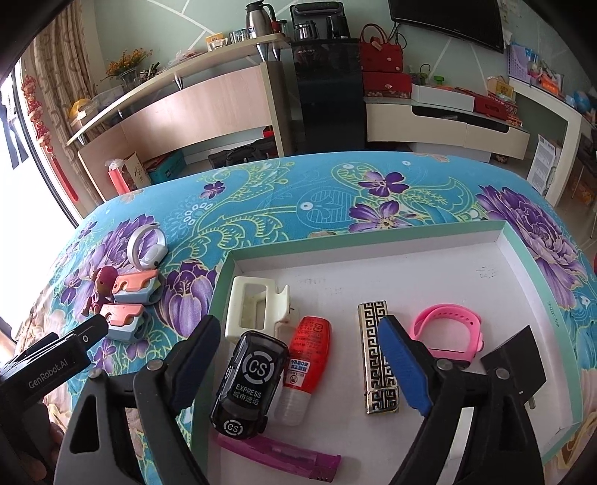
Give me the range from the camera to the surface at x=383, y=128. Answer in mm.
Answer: 1043 mm
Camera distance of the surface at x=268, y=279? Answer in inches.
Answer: 6.9 in
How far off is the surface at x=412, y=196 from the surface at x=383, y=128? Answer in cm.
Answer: 105.5 cm
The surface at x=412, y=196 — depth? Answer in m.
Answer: 0.254 m
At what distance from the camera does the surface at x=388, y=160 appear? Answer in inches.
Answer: 12.1 in
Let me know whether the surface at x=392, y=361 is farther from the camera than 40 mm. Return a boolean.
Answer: true
